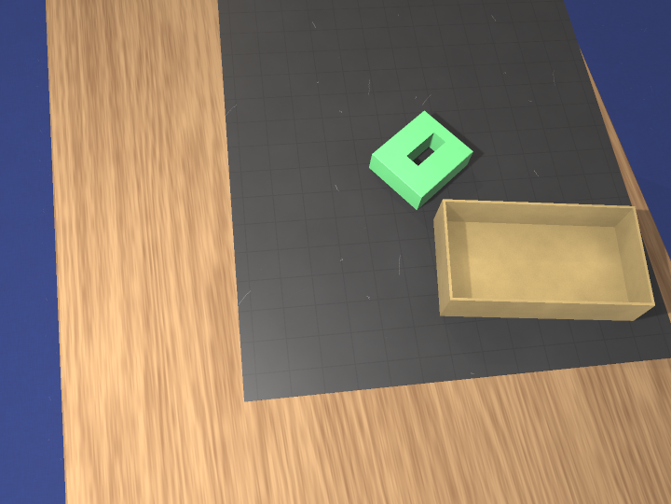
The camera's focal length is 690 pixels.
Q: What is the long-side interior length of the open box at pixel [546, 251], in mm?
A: 169 mm.
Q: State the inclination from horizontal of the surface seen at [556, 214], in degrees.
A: 90 degrees.
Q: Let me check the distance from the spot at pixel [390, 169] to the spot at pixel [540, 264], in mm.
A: 161 mm.
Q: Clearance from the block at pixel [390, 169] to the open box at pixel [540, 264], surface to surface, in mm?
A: 17 mm.
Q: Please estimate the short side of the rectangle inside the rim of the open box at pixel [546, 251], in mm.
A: 89 mm.
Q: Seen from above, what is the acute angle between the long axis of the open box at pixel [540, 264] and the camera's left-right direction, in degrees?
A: 0 degrees.
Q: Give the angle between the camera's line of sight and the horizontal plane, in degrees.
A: 65 degrees.
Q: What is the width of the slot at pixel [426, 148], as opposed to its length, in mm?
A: 15 mm.
